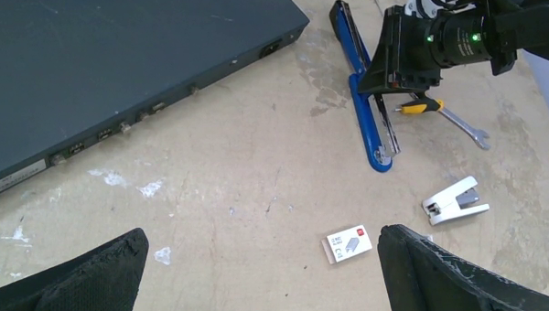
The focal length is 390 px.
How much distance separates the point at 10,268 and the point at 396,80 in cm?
43.6

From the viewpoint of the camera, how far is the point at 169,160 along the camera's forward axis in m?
0.425

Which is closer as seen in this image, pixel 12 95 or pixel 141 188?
pixel 12 95

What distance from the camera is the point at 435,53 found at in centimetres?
43.3

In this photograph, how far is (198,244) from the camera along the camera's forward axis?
39.7cm

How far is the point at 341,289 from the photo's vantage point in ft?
1.428

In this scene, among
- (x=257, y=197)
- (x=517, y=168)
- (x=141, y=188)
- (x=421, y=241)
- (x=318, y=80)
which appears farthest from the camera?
(x=517, y=168)

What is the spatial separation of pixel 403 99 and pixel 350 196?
8.47 inches

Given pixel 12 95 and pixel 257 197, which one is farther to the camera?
pixel 257 197

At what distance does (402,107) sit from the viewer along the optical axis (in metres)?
0.596

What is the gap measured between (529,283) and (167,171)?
20.88 inches

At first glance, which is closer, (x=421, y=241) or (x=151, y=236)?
(x=421, y=241)

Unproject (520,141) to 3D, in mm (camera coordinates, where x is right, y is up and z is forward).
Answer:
(449, 26, 696)

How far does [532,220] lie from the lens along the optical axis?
2.013 ft

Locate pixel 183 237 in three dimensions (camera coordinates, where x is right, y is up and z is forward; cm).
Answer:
(-9.1, -8.2, 39.5)

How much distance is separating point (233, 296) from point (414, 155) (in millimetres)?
339

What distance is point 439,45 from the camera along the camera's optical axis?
0.424 m

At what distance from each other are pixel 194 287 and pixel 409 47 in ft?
1.175

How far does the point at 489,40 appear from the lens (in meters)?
0.379

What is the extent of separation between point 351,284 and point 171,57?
322mm

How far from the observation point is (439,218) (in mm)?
508

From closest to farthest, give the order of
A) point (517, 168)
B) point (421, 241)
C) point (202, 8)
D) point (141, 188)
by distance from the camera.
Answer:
point (421, 241)
point (141, 188)
point (202, 8)
point (517, 168)

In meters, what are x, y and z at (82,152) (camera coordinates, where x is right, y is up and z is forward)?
(-0.189, 0.003, 0.395)
